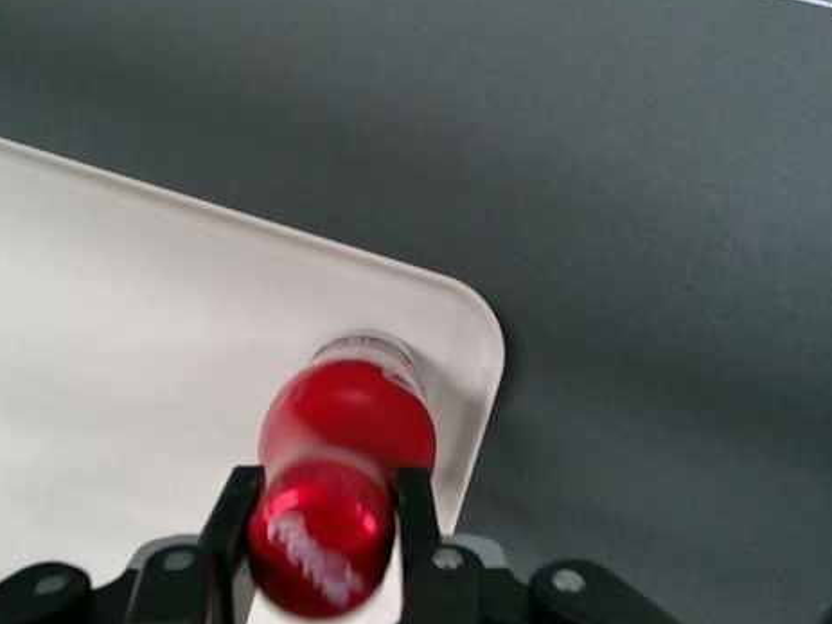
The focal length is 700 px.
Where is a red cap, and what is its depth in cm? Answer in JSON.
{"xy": [322, 531], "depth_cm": 12.8}
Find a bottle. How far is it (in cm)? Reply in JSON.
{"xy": [345, 423], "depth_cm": 18.6}
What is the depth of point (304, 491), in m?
0.132
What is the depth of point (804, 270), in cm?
30.7
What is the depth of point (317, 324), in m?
0.317
